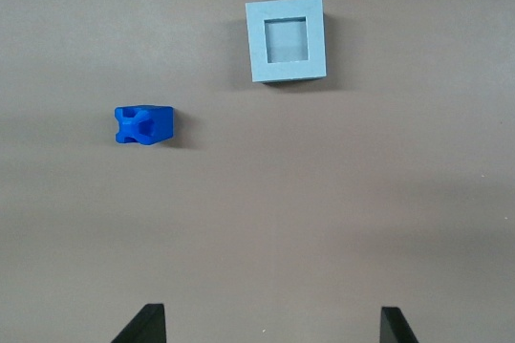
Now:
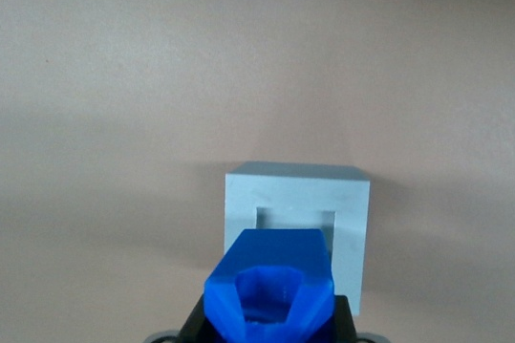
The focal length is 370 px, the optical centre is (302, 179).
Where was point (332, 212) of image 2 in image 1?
[304, 17]
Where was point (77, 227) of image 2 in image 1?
[159, 75]
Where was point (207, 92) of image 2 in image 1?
out of view
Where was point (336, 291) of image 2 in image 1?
[312, 63]
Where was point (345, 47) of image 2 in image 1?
out of view
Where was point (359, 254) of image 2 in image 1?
[322, 39]
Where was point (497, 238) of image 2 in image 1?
[413, 45]
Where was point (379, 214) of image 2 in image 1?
[339, 39]
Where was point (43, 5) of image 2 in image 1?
out of view
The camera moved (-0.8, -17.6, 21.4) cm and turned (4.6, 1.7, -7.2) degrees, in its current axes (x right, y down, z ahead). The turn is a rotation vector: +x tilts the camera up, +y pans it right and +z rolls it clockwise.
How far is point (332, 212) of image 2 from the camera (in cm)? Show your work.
In image 1: (304, 17)
Lens distortion: small
Without the rotation = (304, 17) rotated by (-4.6, -1.7, 7.2) degrees = (311, 52)
Parallax in y = 52 - 212 = -160 px
Pixels from centre = 52 - 179 = -127 px
Depth = (focal length * move down - pixels from centre * move ahead) / parallax = (370 * (-17.6) - (-127) * 21.4) / (-160) = (-6512 - (-2717.8)) / (-160) = -3794.2 / (-160) = 23.7 cm
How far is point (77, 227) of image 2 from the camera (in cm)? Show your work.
In image 1: (159, 75)
Lens distortion: small
Without the rotation = (159, 75) rotated by (-4.6, -1.7, 7.2) degrees = (162, 88)
Parallax in y = 88 - 227 = -139 px
Pixels from centre = 88 - 179 = -91 px
Depth = (focal length * move down - pixels from centre * move ahead) / parallax = (370 * (-17.6) - (-91) * 21.4) / (-139) = (-6512 - (-1947.4)) / (-139) = -4564.6 / (-139) = 32.8 cm
